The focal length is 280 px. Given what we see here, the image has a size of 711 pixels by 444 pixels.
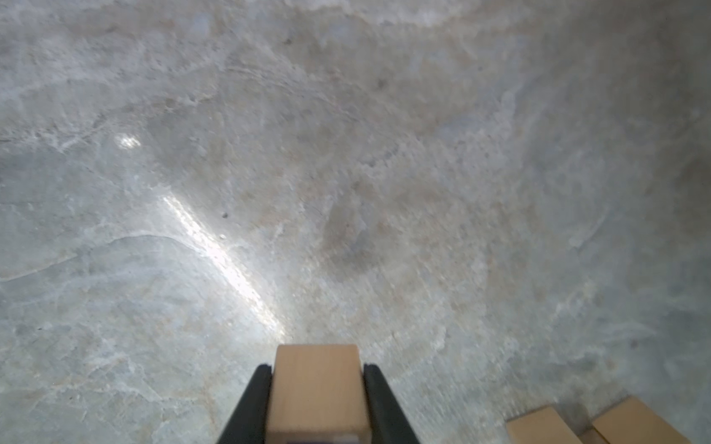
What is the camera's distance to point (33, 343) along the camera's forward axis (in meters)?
0.14

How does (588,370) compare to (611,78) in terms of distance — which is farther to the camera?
(588,370)

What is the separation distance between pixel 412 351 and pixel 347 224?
83 millimetres

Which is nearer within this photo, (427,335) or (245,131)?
(245,131)

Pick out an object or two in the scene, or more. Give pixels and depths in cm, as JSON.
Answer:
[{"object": "tabletop", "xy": [331, 148], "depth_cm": 13.3}]

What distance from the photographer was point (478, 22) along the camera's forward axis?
0.13 meters

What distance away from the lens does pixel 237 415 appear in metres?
0.07

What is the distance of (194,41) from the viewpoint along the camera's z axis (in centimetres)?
11.3

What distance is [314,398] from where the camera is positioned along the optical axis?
0.08m

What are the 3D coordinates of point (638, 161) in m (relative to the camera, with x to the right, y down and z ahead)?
(0.137, -0.028, 0.155)

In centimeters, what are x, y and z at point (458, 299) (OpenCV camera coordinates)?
(5.6, 4.0, 16.5)

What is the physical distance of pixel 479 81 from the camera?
0.13 m

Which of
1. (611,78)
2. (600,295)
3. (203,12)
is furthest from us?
(600,295)

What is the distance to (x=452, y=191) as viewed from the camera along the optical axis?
0.482 feet

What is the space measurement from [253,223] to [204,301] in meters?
0.05

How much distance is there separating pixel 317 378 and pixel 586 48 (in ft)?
0.56

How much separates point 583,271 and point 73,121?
0.871 ft

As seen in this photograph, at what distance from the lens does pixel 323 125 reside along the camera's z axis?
130 millimetres
